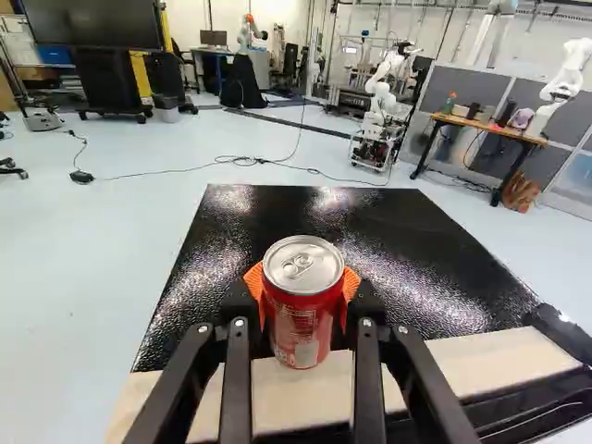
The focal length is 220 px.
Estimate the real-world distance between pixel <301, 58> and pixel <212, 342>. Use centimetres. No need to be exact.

Roughly 838 cm.

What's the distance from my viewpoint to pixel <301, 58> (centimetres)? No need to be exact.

Roughly 661 cm.

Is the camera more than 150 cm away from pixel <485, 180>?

Yes.

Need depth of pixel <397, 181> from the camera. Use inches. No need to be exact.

Roughly 106 in.

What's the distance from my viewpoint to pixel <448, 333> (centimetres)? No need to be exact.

Roughly 24 cm.

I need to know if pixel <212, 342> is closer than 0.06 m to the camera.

No.

